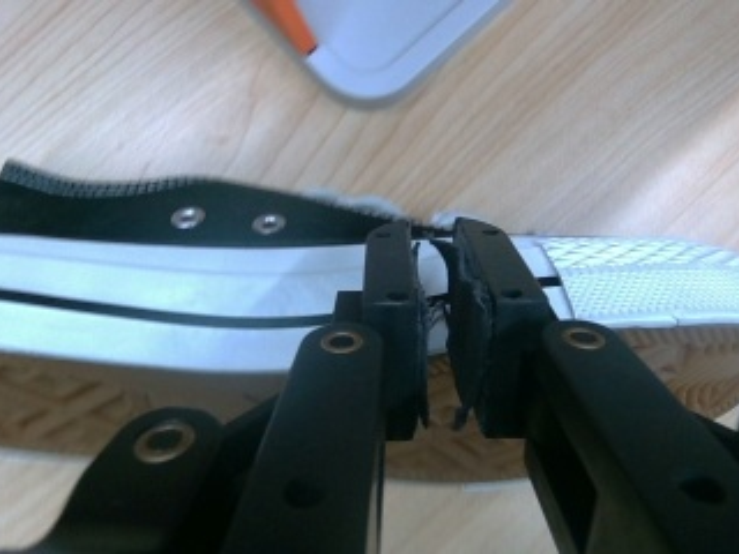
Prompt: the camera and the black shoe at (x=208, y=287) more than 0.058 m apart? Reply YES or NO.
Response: YES

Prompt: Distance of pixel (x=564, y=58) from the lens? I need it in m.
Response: around 0.19 m

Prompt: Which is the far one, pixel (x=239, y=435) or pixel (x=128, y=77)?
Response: pixel (x=128, y=77)

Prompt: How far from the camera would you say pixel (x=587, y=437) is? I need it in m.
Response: around 0.06 m

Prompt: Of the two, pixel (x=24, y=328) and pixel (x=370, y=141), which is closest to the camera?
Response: pixel (x=24, y=328)

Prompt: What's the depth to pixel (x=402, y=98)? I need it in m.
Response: around 0.19 m

